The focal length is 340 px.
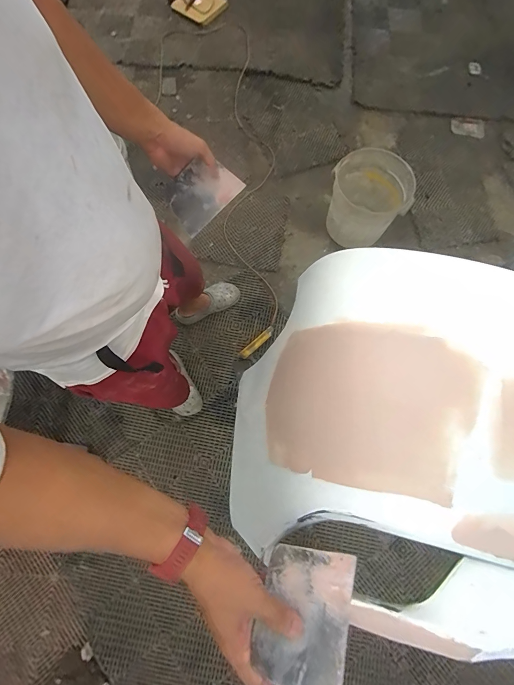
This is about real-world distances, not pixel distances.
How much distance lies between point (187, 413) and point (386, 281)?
3.232ft

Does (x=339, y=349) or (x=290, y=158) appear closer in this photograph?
(x=339, y=349)

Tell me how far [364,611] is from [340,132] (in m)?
2.001

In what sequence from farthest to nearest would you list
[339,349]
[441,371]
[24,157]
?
1. [339,349]
2. [441,371]
3. [24,157]

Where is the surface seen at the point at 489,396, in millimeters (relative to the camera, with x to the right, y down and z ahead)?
(257, 60, 377)

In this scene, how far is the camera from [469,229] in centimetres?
163.9

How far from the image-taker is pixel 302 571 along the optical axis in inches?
15.89

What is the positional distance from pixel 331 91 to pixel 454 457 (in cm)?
208.9

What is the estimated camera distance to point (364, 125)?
1.803m

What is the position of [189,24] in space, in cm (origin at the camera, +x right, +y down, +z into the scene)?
(-37.2, -174.9, 187.2)

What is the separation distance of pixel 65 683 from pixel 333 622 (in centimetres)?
131.6

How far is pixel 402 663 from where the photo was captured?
1.182 m

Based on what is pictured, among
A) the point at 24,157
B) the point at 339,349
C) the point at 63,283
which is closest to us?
the point at 24,157

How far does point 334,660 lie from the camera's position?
35.8 cm

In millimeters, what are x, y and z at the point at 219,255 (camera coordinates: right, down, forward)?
(-171, -399, 1563)

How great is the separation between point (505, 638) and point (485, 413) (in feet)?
0.729

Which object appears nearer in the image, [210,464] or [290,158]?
[210,464]

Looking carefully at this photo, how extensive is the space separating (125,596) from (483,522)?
128.5 cm

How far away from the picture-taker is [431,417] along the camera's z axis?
1.312ft

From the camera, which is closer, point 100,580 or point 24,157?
point 24,157

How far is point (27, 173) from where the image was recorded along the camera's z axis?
0.803ft

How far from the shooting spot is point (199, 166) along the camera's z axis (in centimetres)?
64.7

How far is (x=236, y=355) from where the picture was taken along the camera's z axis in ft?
4.723
